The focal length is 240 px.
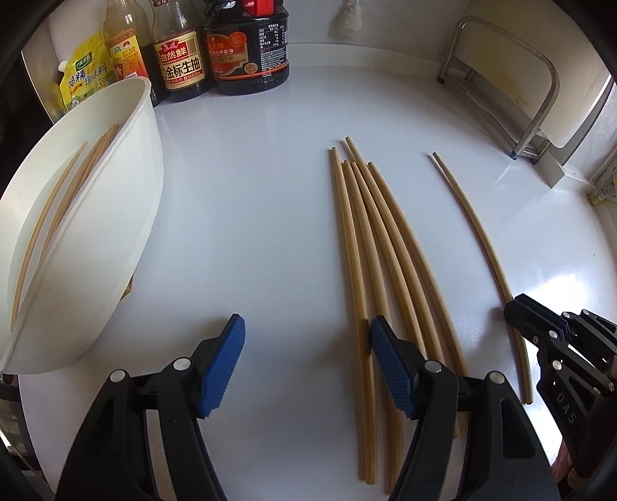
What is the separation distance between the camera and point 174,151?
0.183 metres

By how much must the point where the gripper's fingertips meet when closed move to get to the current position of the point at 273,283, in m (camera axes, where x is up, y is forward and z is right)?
(0.020, 0.003, -0.019)

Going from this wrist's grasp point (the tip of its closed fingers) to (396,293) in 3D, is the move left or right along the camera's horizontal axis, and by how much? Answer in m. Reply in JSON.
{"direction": "right", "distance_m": 0.052}

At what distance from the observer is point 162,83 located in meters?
0.213

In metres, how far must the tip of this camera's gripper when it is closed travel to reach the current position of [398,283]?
0.057

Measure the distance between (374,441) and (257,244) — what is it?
13.6 cm

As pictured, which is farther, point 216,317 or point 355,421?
point 216,317

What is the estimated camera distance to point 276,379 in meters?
0.111

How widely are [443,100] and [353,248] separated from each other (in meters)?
0.316

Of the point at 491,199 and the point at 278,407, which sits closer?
the point at 278,407

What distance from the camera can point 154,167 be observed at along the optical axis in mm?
125

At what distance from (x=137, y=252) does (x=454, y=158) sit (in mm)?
283

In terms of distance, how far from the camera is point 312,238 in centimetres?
14.6

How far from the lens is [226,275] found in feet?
0.442

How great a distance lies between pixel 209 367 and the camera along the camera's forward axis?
0.072m

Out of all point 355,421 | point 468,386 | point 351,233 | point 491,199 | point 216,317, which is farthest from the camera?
point 491,199

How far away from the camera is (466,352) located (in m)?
0.117

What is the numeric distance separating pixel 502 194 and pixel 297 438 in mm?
275

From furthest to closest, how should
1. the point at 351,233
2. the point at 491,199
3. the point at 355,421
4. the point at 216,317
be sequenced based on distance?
the point at 491,199 → the point at 351,233 → the point at 216,317 → the point at 355,421

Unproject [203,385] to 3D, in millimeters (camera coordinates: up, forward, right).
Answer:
(-43, 66, -35)

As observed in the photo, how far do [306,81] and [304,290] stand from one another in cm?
27.5

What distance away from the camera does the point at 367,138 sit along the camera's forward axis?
19.3 cm

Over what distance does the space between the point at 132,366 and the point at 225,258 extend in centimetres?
9.5

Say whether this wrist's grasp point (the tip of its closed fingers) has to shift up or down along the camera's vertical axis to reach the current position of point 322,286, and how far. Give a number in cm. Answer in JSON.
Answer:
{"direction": "up", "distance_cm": 1.8}

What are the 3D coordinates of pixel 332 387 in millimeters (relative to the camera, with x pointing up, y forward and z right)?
(-68, 111, 13)

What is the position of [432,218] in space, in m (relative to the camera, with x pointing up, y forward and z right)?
(0.030, 0.157, 0.093)

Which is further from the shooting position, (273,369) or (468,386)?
(273,369)
